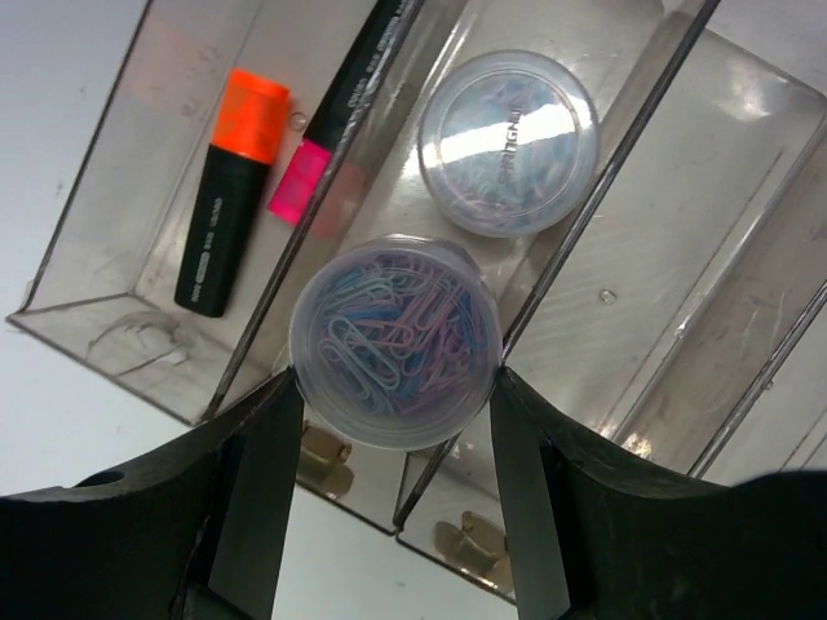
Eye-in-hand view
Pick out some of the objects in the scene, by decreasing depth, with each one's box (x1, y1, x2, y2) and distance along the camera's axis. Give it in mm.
- clear plastic organizer tray: [10, 0, 827, 598]; 219 mm
- orange highlighter: [174, 68, 289, 318]; 208 mm
- pink highlighter: [267, 0, 407, 225]; 206 mm

